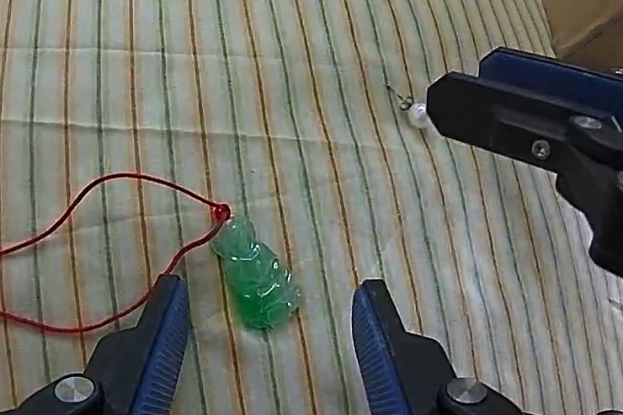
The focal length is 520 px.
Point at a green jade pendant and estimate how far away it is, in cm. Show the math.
Position in the image: (259, 288)
Opposite edges: (223, 230), (282, 323)
Size in the image = √((282 - 223)² + (323 - 230)²) = 110 px
True size ≈ 2.9 cm
Distance from the camera = focal length · true size / size in the image = 520 · 2.9 / 110 = 13.7 cm
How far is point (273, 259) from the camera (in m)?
0.134
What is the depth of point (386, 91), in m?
0.168
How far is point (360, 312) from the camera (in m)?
0.110
